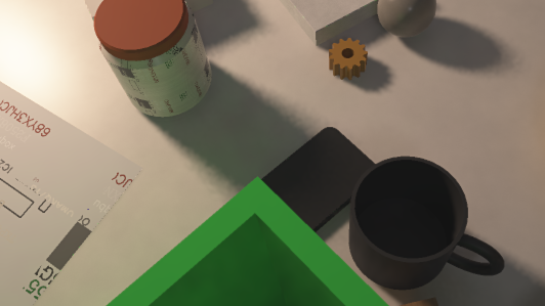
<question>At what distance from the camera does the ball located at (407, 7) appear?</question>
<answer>~539 mm.</answer>
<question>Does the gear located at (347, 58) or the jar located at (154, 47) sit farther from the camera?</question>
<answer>The gear.</answer>
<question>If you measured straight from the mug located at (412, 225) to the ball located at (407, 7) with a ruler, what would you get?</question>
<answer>~205 mm.</answer>
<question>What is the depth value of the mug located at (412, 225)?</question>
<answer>~488 mm.</answer>
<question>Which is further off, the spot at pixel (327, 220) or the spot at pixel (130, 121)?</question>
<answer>The spot at pixel (130, 121).</answer>
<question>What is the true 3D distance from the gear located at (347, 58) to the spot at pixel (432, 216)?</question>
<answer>~173 mm.</answer>
